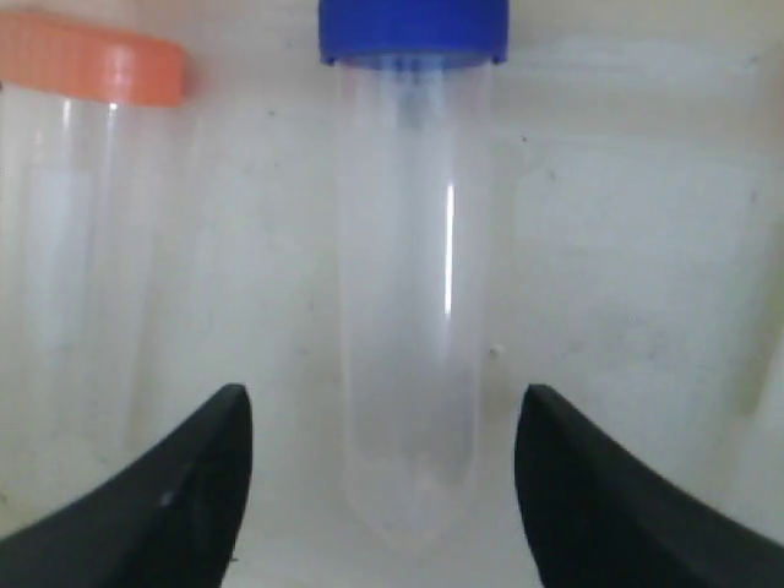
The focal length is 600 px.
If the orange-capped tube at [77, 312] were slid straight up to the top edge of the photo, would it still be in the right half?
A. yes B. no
B. no
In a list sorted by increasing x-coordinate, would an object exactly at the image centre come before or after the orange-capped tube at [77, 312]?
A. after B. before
A. after
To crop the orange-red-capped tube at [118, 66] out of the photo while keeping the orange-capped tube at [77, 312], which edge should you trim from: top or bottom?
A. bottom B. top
B. top
